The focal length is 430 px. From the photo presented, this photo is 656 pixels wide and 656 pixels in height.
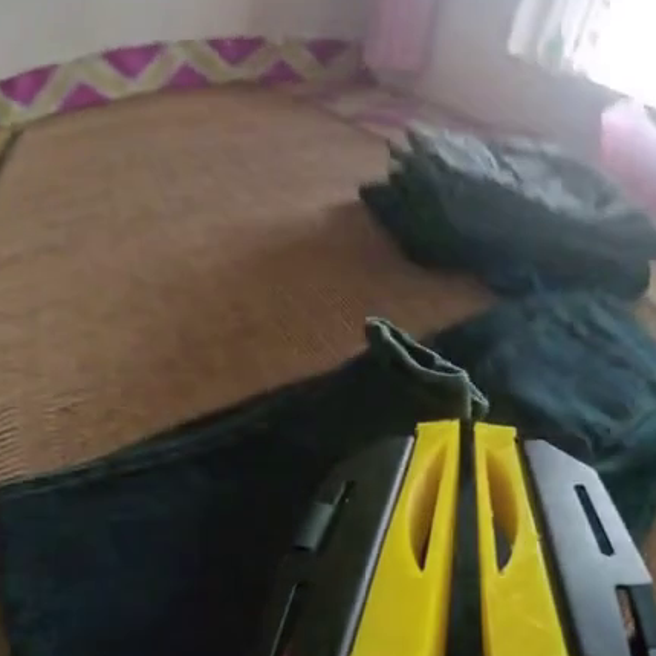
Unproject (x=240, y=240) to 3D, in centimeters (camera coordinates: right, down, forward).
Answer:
(-11.5, -11.3, 57.2)

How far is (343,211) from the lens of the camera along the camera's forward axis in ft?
2.173

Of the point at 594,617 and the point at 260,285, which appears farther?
the point at 260,285

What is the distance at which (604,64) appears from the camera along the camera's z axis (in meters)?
1.077

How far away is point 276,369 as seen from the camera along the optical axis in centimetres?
38.9

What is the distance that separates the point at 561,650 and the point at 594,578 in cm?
1.6

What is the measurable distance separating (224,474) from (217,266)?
27.6 cm

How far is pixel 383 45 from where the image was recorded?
1533mm

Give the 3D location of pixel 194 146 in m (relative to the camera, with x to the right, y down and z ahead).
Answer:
(-0.300, -0.388, 0.910)

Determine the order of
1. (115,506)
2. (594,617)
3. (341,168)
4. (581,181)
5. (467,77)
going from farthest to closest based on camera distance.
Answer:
1. (467,77)
2. (341,168)
3. (581,181)
4. (115,506)
5. (594,617)

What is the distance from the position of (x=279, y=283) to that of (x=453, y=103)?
1.389 meters

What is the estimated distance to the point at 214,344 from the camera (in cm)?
41.1

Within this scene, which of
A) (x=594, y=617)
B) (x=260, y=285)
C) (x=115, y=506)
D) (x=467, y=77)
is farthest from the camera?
(x=467, y=77)

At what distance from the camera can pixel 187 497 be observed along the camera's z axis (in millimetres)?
296

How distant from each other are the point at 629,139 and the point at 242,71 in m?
1.431

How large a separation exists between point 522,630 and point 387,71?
6.380 ft

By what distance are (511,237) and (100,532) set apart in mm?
512

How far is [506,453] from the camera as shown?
9.6 centimetres

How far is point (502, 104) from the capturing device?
53.89 inches

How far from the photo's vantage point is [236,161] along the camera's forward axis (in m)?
0.832

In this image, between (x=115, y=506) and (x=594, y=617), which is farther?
(x=115, y=506)

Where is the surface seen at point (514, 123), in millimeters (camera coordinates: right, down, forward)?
(587, -741, 1351)

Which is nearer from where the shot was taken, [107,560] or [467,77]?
[107,560]
